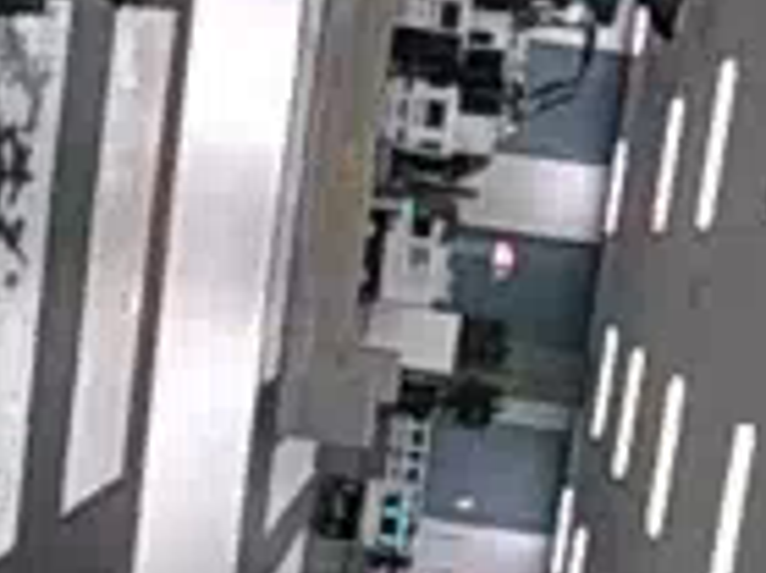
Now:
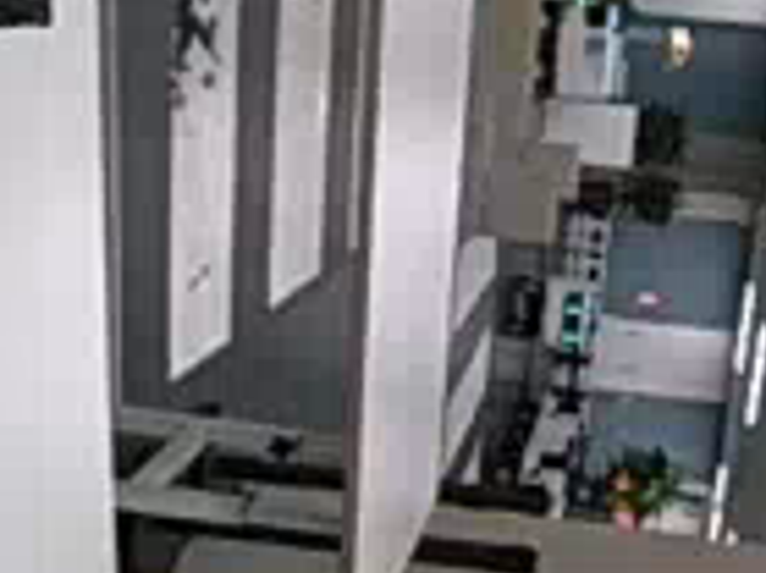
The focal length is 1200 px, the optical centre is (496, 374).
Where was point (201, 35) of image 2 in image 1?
[6, 236]
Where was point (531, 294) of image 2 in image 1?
[350, 495]
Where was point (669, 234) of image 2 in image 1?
[488, 438]
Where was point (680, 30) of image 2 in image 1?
[504, 244]
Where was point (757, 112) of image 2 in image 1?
[576, 324]
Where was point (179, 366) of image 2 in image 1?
out of view
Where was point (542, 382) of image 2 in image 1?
out of view
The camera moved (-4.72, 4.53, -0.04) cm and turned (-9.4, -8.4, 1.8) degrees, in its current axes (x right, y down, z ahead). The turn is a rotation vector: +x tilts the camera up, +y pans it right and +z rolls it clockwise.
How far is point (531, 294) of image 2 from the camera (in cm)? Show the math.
Same point in image 1: (350, 495)
Lens distortion: small
Corrected for the turn = (350, 495) rotated by (9.4, 8.4, -1.8) degrees = (528, 299)
Parallax in y = 299 - 294 = 5 px, too small to triangulate
Depth ≈ 1182.8 cm
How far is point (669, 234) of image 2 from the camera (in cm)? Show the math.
Same point in image 1: (488, 438)
Lens distortion: small
Corrected for the turn = (488, 438) rotated by (9.4, 8.4, -1.8) degrees = (665, 237)
Parallax in x = 665 - 669 = -4 px, too small to triangulate
Depth ≈ 1310.8 cm
